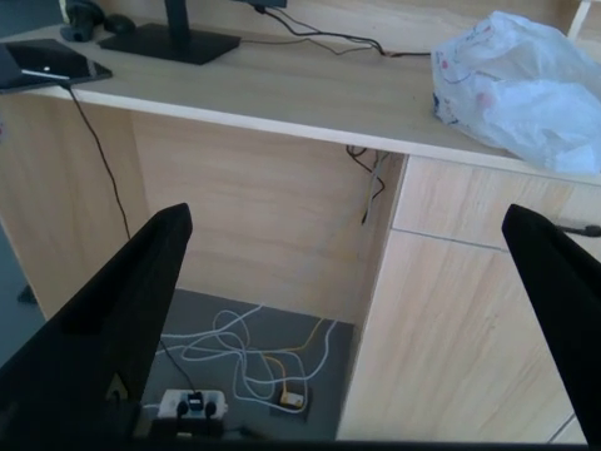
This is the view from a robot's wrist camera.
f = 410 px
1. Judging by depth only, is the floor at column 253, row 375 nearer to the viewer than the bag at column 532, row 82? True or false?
False.
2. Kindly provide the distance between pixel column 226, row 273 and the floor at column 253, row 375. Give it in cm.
35.7cm.
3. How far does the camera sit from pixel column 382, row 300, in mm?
721mm.
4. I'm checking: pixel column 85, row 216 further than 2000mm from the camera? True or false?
False.
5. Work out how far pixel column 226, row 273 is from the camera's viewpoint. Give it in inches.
57.1in.
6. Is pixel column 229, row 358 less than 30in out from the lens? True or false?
False.
